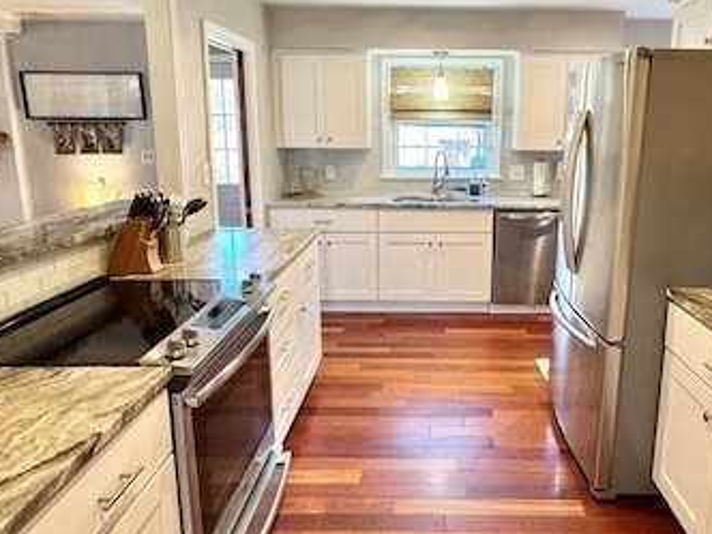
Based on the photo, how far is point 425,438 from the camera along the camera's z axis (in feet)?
8.81

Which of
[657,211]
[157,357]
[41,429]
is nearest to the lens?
[41,429]

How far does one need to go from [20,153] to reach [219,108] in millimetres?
1968

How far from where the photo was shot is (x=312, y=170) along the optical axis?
489cm

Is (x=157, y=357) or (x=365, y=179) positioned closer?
(x=157, y=357)

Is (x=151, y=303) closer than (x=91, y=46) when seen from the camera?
Yes

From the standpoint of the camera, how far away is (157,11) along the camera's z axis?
8.91 ft

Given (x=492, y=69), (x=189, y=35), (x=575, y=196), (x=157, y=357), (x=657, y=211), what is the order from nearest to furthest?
1. (x=157, y=357)
2. (x=657, y=211)
3. (x=575, y=196)
4. (x=189, y=35)
5. (x=492, y=69)

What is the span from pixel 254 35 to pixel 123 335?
10.0 ft

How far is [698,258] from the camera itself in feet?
6.08

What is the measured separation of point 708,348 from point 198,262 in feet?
6.57

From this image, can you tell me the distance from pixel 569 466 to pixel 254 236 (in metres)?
1.92

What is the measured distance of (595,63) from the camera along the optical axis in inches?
81.5

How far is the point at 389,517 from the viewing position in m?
2.18

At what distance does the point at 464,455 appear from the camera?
2.53 m

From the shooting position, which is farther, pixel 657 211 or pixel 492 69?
pixel 492 69

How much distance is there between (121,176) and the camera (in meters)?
5.59

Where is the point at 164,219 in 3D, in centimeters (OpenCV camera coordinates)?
(-77, -21, 241)

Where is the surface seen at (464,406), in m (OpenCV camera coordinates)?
(0.61, 0.74, 2.97)

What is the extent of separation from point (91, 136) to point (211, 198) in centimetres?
285

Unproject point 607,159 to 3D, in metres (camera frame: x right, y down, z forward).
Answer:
(0.96, -0.41, 1.94)

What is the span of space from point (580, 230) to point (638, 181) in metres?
0.45

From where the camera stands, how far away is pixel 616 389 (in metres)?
2.03
